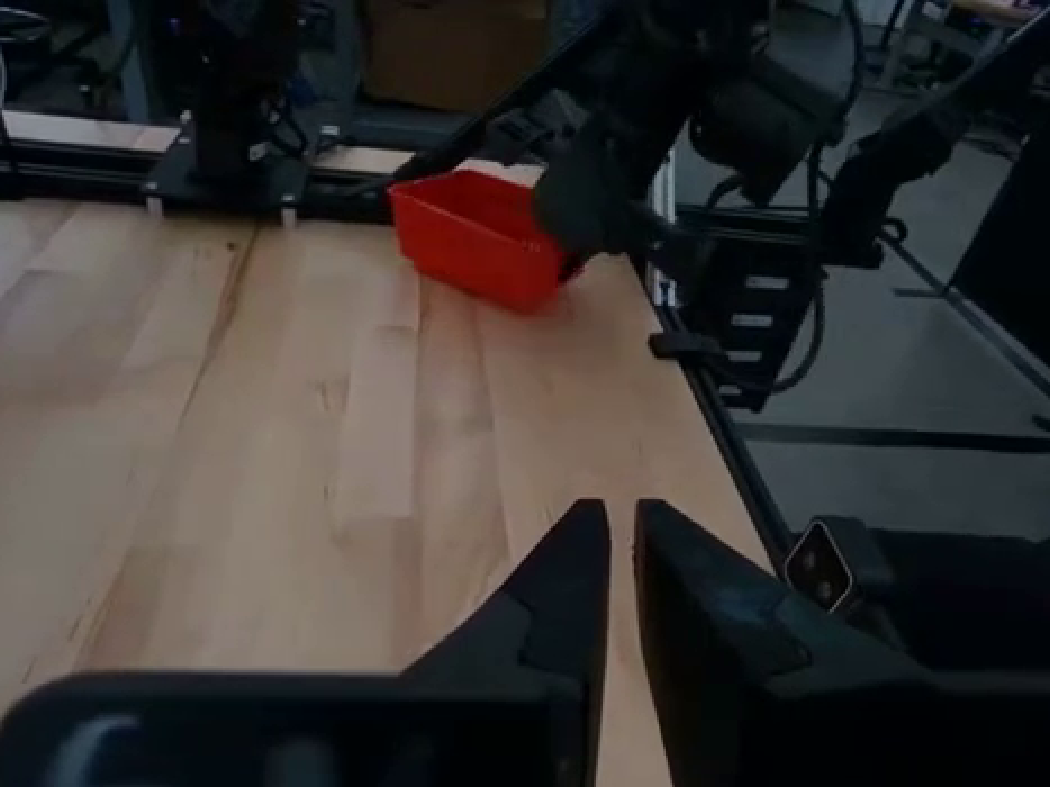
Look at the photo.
Side to side, the width of the red basket seen at (475, 246) is about 0.15 m.
The red basket seen at (475, 246) lies at roughly 0.57 m from the camera.
